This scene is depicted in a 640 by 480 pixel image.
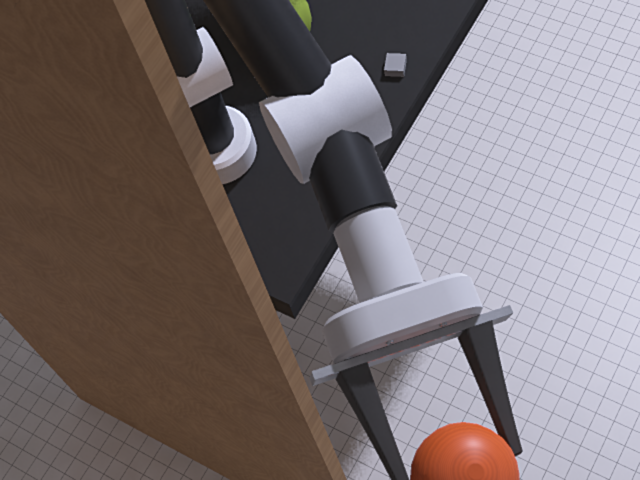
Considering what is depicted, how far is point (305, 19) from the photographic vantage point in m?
1.15

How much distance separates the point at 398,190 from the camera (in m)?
2.03

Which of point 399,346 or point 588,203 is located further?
point 588,203

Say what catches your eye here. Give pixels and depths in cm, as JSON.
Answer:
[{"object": "block", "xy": [395, 65], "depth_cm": 115.9}]

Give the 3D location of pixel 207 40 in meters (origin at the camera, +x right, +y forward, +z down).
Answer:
(-0.100, 1.007, -0.178)

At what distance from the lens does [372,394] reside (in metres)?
0.66

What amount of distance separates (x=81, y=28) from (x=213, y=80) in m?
0.35

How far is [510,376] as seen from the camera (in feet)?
6.01

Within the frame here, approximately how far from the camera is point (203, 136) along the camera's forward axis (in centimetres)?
108.1

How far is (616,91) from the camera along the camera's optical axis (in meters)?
2.06

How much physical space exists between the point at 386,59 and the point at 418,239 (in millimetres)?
839

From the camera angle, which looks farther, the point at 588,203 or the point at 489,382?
the point at 588,203

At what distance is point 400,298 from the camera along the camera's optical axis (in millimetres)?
661

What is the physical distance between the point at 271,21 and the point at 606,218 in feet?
4.46

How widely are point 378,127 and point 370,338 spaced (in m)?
0.14

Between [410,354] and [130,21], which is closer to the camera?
[130,21]

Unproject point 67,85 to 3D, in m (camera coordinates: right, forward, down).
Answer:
(-0.167, 0.748, -0.102)

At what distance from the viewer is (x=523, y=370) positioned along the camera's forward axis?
183.4 cm
